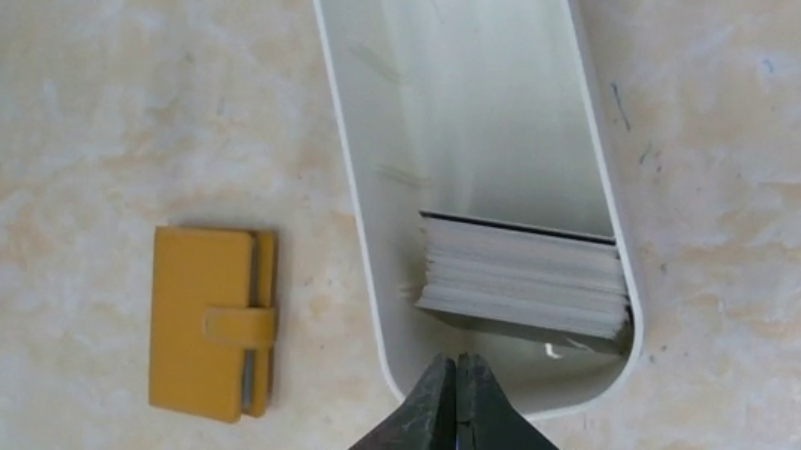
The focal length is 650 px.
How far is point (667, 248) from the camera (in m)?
0.298
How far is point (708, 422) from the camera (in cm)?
29.4
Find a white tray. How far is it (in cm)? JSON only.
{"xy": [461, 79], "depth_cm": 32.7}
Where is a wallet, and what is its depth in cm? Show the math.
Position in the image: (211, 324)
Edges: (208, 418), (217, 228)
Span in the image = sqrt((217 - 208)^2 + (418 - 228)^2) = 190 px
Physical span ≈ 10.4 cm
Depth = focal length * physical span / span in the image = 650 * 10.4 / 190 = 35.6 cm
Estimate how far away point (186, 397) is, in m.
0.357
